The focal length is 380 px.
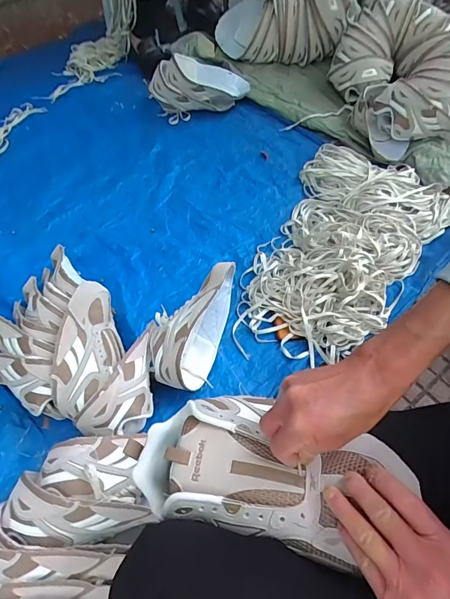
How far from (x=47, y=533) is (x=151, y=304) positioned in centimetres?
47.6

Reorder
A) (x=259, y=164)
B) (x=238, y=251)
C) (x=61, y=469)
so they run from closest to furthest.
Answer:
1. (x=61, y=469)
2. (x=238, y=251)
3. (x=259, y=164)

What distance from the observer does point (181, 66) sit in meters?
1.151

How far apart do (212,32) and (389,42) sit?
675 millimetres

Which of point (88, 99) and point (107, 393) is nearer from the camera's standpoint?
point (107, 393)

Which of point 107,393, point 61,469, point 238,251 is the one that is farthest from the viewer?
point 238,251

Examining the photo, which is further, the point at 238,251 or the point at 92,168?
the point at 92,168

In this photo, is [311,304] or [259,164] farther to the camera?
[259,164]

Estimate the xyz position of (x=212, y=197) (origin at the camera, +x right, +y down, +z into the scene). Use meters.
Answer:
(-0.035, -0.281, 1.052)

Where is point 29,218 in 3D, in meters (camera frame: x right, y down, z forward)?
(-0.523, -0.215, 1.026)

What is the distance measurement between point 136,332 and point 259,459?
55.2 cm

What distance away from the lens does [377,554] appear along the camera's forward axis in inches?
10.19

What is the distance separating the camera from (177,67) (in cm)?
114.1

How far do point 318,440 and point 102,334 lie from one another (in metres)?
0.480

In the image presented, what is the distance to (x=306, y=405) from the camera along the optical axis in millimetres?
287

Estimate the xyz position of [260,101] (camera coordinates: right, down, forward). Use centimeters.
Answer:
(11.4, -63.8, 123.5)

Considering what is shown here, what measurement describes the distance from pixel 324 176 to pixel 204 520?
35.46 inches

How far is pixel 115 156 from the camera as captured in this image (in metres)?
1.163

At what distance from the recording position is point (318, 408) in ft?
0.935

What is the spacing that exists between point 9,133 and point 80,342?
3.127 feet

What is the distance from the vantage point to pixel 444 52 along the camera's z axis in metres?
1.001

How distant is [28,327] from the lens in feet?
2.201

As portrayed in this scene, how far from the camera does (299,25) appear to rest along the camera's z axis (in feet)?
4.164
